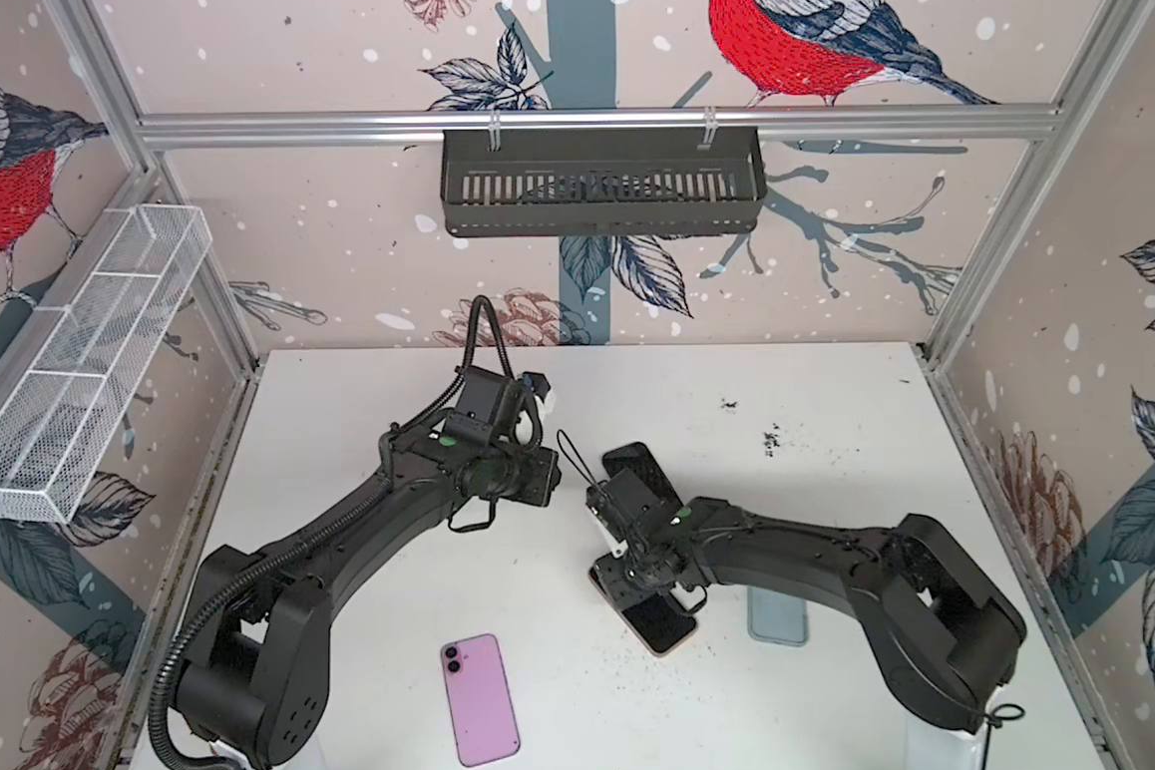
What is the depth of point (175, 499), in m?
1.091
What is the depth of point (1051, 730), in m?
0.841
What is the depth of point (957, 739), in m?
0.532
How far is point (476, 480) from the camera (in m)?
0.668
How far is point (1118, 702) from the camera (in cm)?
88.5
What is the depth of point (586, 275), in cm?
117.2
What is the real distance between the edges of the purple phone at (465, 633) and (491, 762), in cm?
15.2
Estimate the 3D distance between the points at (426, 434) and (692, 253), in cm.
63.5
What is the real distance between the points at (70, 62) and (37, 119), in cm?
10.2
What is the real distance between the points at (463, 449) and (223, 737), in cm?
28.9
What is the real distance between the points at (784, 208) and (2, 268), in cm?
98.6
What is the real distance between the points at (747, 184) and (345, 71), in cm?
53.3
